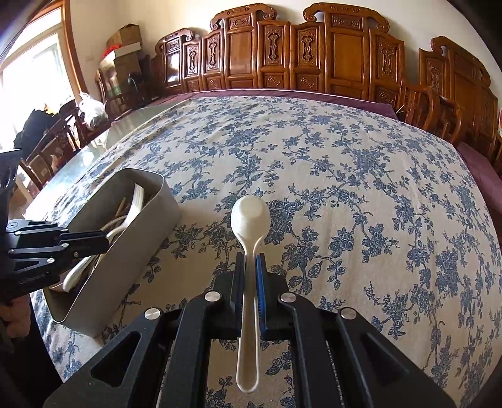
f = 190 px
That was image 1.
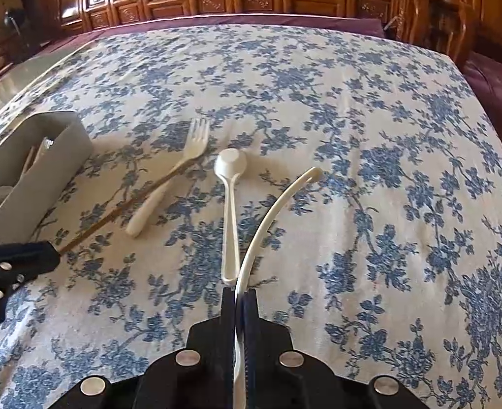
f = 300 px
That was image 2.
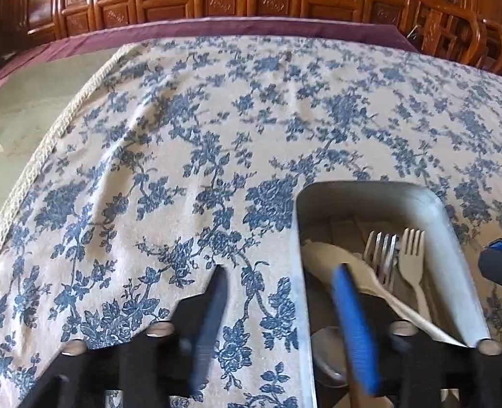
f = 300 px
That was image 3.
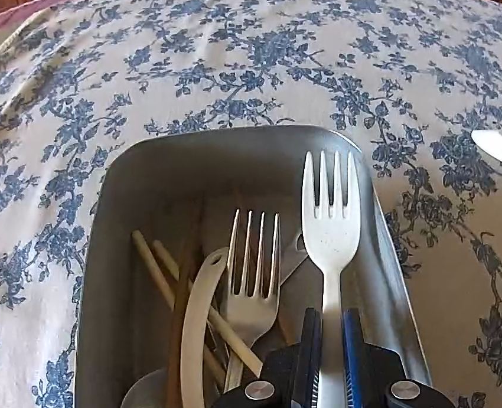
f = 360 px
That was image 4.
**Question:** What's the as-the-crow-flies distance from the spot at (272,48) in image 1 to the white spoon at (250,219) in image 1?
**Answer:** about 130.1 centimetres

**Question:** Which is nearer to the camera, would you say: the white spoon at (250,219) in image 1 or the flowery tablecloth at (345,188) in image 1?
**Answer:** the white spoon

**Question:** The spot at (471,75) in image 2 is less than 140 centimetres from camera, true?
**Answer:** yes

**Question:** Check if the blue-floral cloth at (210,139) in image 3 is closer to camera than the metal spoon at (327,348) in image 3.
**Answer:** no

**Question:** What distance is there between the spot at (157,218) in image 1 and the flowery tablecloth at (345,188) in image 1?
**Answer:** about 23.0 centimetres

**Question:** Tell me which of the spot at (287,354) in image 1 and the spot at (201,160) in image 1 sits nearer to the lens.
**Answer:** the spot at (287,354) in image 1

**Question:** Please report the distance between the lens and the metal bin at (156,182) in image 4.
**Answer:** about 18.8 centimetres

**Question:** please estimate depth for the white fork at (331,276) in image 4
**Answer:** about 13.4 centimetres

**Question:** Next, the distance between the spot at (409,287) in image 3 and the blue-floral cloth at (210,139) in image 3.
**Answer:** about 26.1 centimetres

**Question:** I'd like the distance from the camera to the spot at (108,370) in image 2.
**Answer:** about 17.4 centimetres

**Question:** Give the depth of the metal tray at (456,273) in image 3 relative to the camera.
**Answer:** about 18.0 centimetres

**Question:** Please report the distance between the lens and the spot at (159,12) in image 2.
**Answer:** about 125.9 centimetres

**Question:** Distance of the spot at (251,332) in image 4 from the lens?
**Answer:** about 15.5 centimetres

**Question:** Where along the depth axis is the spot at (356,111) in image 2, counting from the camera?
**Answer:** about 35.9 centimetres

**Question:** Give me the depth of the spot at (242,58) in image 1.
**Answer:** about 102.8 centimetres

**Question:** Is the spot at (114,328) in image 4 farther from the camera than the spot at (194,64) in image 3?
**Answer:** no

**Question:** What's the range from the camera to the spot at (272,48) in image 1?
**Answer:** about 90.0 centimetres

